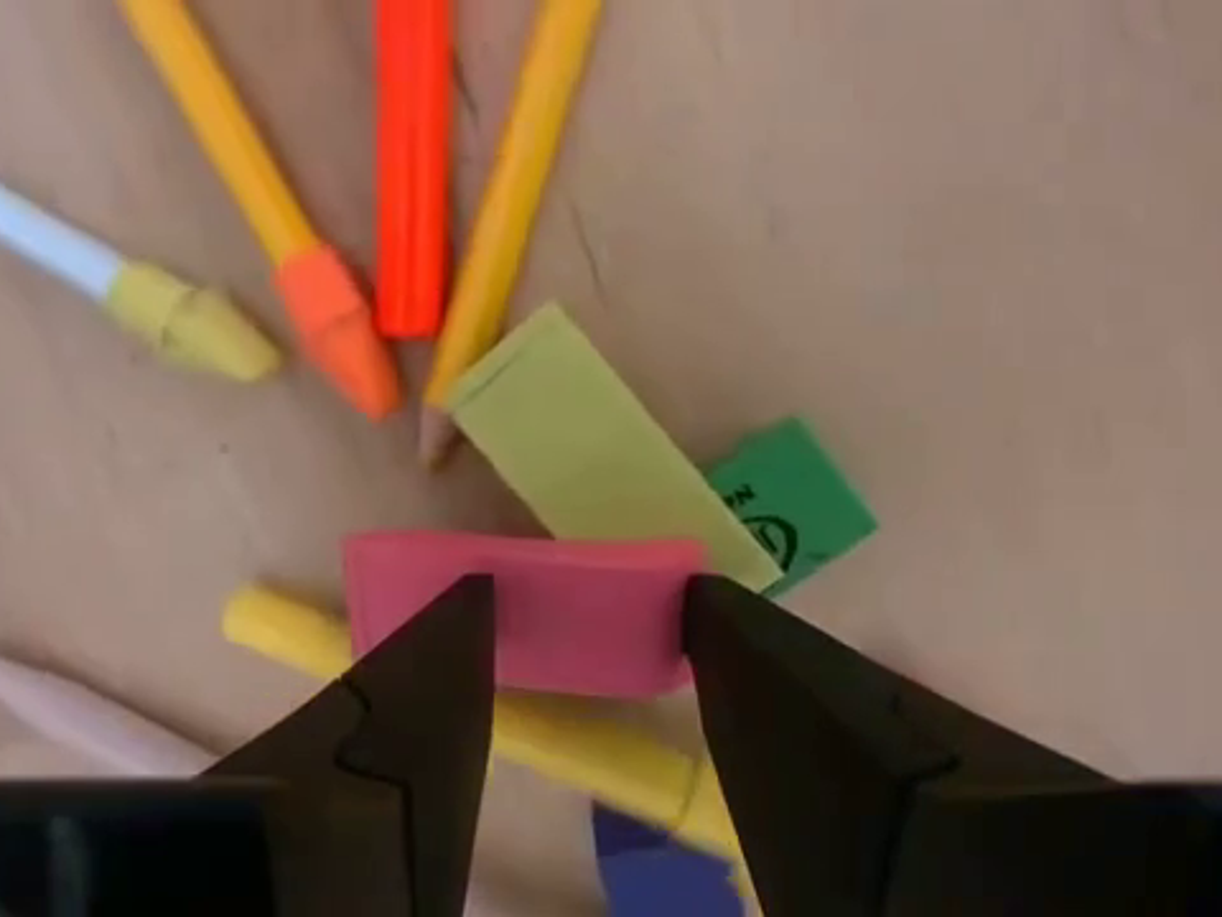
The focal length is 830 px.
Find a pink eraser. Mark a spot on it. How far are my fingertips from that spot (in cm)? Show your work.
Where the fingertips would meet: at (608, 602), depth: about 10.9 cm
Pink eraser: at (523, 612), depth: about 10.4 cm
Ahead = object depth - fingertip depth = 10.4 - 10.9 = -0.5 cm
Right of the fingertips: about -1.1 cm
Down from the fingertips: about 0.0 cm
Straight-line distance = sqrt(ahead^2 + right^2 + down^2) = sqrt((-0.5)^2 + (-1.1)^2 + 0.0^2) = 1.2 cm
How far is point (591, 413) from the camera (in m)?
0.104
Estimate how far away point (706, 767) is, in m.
0.115
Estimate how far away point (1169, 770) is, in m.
0.111
